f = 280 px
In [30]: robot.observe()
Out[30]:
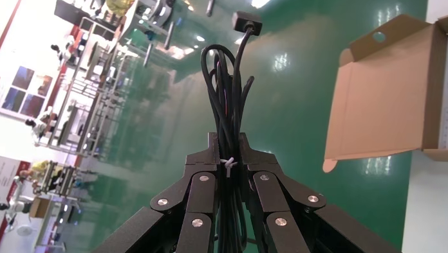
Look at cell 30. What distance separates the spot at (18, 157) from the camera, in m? I'd say 5.88 m.
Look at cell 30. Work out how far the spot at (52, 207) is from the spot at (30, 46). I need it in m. I get 3.58 m.
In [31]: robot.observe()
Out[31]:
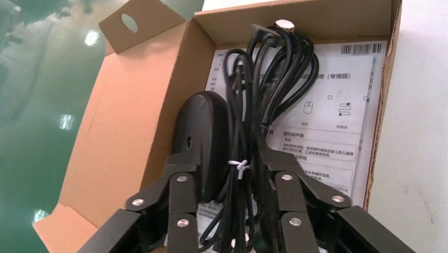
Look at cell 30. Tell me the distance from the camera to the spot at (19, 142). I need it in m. Somewhere near 5.88 m.
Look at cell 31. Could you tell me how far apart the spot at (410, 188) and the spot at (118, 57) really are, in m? roughly 0.36 m
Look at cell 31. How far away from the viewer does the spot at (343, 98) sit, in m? Somewhere near 0.24 m.
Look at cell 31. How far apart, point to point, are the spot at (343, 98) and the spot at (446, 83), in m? Looks like 0.07 m.
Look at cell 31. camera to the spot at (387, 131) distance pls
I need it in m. The spot at (387, 131) sits about 0.22 m away.
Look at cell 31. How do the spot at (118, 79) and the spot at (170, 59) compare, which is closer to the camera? Pretty sure it's the spot at (170, 59).
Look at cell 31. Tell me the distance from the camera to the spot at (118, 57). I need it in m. 0.39 m from the camera.
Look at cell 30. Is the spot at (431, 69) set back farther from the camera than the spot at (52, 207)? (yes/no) no
